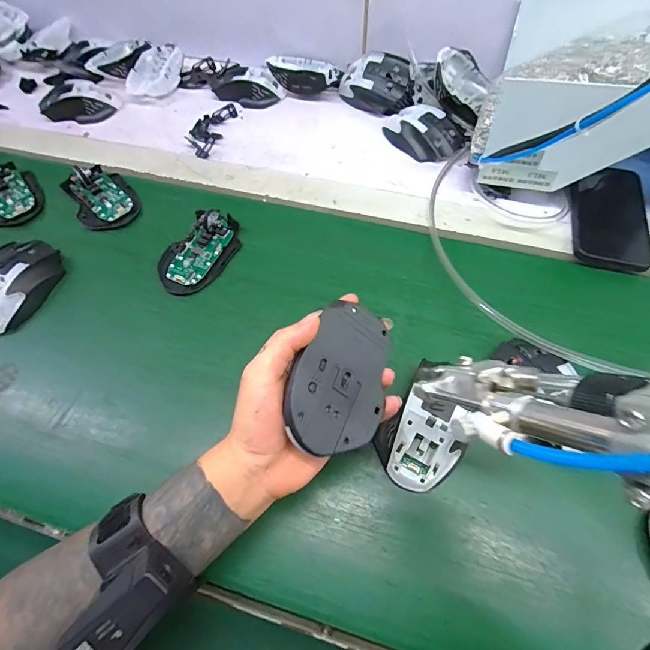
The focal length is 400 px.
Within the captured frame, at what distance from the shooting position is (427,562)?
0.31 meters

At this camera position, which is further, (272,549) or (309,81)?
(309,81)

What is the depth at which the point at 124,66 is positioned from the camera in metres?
0.62

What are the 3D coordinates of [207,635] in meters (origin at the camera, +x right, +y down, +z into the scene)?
(-0.085, 0.227, 0.289)

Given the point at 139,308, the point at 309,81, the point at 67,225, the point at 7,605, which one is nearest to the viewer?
the point at 7,605

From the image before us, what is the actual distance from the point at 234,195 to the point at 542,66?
1.309 ft

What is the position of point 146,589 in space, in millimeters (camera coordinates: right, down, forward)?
(-93, 137, 205)

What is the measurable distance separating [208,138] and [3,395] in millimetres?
410

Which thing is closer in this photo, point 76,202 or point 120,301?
point 120,301

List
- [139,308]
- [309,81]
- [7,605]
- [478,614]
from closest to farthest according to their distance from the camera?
[7,605]
[478,614]
[139,308]
[309,81]

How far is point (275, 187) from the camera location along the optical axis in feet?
1.70

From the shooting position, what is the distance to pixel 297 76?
1.966ft

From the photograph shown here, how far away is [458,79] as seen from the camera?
55.5 cm

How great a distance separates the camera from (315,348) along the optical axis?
27.3 centimetres

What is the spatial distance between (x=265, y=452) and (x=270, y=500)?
38mm

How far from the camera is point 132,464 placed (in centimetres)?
36.8

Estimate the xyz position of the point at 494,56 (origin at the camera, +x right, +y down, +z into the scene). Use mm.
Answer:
(254, -402, 592)

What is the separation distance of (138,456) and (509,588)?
330mm

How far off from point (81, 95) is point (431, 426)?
2.216 feet

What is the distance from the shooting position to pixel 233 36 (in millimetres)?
740

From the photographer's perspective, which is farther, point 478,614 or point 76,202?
point 76,202

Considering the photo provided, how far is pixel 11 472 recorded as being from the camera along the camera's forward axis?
361mm

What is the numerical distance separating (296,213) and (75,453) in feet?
1.15
